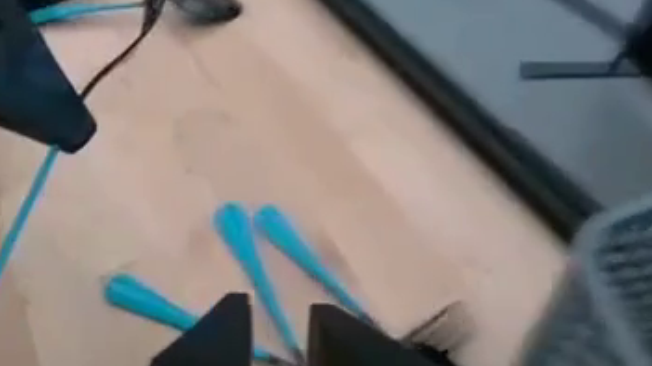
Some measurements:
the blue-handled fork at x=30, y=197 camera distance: 39.4 cm
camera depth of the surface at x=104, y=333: 33.3 cm
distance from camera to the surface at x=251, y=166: 40.9 cm
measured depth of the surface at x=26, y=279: 35.5 cm
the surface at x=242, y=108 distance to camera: 44.4 cm
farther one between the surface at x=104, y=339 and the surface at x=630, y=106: the surface at x=630, y=106
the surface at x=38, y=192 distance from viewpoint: 40.0 cm
